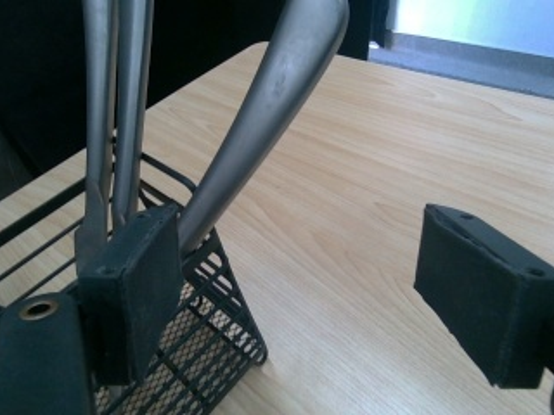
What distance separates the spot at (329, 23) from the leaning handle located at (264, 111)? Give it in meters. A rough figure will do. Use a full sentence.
The spot at (329, 23) and the leaning handle located at (264, 111) sit about 0.03 meters from each other.
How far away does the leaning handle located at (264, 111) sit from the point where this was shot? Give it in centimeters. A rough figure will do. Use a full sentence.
From the lens, the leaning handle located at (264, 111) is about 10 centimeters away.
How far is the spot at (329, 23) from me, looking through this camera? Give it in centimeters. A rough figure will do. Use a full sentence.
The spot at (329, 23) lies at roughly 9 centimeters from the camera.
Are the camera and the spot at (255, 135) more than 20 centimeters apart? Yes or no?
no
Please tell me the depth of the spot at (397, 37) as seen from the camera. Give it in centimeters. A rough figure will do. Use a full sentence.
The spot at (397, 37) appears at a camera distance of 179 centimeters.
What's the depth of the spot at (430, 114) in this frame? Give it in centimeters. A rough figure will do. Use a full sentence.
From the lens, the spot at (430, 114) is about 38 centimeters away.
